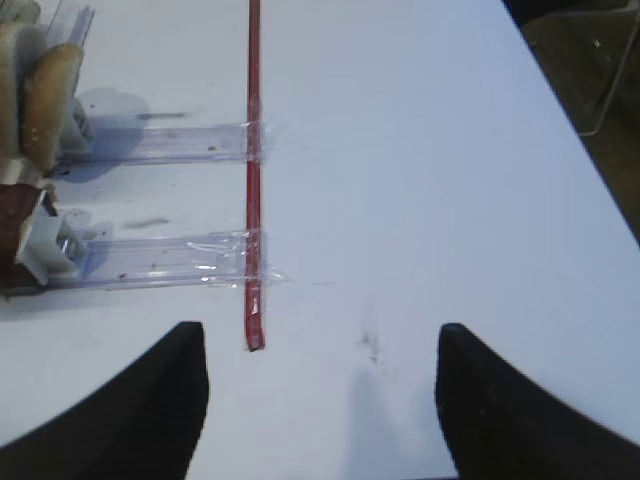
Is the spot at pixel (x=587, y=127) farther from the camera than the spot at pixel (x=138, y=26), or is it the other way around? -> the spot at pixel (x=587, y=127)
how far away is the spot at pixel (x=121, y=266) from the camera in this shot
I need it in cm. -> ~32 centimetres
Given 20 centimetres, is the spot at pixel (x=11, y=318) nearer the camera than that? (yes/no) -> no
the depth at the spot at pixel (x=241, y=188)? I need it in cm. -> ~37 centimetres
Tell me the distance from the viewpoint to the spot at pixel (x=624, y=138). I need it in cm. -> ~142 centimetres
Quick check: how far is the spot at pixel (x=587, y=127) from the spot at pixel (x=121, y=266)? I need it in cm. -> ~148 centimetres
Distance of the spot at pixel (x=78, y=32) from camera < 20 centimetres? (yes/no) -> no
